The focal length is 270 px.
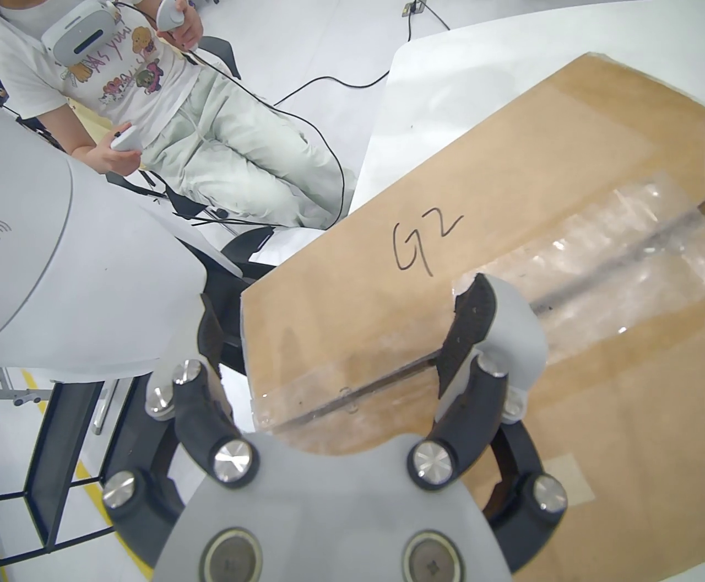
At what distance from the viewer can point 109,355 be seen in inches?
10.98

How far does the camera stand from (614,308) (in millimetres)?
108

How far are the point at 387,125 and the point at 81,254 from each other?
42.5 cm

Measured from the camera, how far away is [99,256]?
0.236 m

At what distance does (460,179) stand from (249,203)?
0.678 meters

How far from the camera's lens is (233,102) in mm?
703

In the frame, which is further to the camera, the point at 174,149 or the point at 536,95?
the point at 174,149

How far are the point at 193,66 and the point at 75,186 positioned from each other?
73.6 centimetres

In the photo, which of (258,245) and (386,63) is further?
(386,63)

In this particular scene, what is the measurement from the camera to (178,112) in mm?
704

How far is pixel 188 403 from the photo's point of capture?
7.2cm

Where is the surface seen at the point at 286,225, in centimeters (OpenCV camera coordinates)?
(-16.2, -17.9, 79.7)

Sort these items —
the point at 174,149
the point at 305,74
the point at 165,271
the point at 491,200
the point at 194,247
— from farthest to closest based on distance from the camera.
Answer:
the point at 305,74 → the point at 174,149 → the point at 194,247 → the point at 165,271 → the point at 491,200

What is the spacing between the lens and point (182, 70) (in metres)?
0.687

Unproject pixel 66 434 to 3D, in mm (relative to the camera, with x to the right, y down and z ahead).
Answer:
(-985, 544, 874)

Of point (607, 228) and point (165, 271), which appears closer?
point (607, 228)

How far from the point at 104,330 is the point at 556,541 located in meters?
0.375

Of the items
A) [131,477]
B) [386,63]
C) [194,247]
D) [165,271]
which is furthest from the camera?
[386,63]

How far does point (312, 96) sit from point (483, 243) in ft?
5.464

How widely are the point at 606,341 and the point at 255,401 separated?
0.200 m

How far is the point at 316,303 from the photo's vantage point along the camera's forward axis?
7.17 inches

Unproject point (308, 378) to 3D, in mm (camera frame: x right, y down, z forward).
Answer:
(-19, 59, 164)

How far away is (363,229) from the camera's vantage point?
0.605ft
